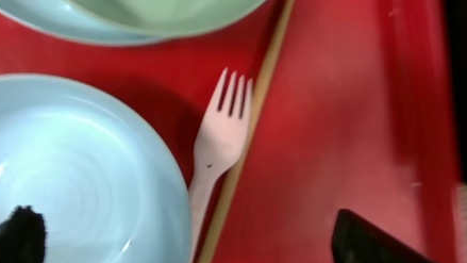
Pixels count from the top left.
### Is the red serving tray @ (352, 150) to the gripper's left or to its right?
My answer: right.

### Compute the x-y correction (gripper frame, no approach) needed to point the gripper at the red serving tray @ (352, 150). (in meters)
It's 0.096 m right and 0.039 m down.

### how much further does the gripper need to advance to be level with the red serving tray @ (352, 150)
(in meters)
Roughly 0.099 m.

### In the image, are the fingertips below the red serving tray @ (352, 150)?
Yes.

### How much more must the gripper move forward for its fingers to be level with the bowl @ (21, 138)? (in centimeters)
I'd say 6.4 cm.

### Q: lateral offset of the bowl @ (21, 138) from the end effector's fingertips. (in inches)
About 3.0 in left.

